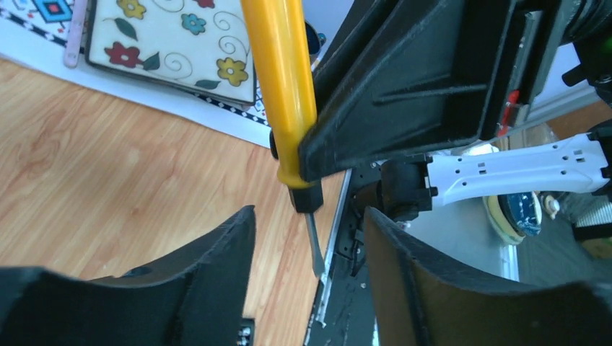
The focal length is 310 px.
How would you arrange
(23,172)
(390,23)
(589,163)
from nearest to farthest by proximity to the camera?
(390,23) → (23,172) → (589,163)

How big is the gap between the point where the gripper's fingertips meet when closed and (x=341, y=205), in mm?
380

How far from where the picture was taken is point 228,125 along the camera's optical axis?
0.449m

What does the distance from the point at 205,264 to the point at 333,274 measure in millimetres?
416

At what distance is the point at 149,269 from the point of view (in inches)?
2.97

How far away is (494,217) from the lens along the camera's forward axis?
30.01 inches

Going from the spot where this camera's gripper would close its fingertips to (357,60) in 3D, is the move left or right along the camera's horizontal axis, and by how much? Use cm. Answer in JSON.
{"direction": "right", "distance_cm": 1.7}

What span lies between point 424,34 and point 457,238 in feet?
2.223

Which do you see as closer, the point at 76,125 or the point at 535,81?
the point at 535,81

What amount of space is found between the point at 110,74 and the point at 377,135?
0.383m

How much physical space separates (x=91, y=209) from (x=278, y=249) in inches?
8.89

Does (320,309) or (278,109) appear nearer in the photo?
(278,109)

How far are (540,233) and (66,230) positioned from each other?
3.682m

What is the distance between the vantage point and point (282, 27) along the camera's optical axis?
0.285 feet

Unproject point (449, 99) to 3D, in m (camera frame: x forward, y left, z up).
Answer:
(0.129, -0.057, 0.032)

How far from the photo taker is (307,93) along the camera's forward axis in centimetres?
10.0

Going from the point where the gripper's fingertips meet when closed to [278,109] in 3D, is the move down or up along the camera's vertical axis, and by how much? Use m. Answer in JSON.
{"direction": "up", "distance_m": 0.039}

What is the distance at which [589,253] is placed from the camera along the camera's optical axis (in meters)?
3.586

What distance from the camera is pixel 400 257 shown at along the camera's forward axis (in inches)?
3.53

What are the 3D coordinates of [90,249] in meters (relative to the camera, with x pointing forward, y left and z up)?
(0.313, 0.224, -0.075)

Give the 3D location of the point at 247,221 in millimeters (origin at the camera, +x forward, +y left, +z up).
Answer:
(128, 26, -19)

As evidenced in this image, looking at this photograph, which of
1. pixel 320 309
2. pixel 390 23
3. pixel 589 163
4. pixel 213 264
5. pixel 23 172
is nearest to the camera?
pixel 213 264

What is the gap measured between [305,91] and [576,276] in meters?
4.240

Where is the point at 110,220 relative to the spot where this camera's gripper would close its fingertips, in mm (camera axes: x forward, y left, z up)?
(181, 214, -30)

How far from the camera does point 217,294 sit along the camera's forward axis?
0.088 metres

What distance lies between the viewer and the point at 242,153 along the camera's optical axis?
44.9cm
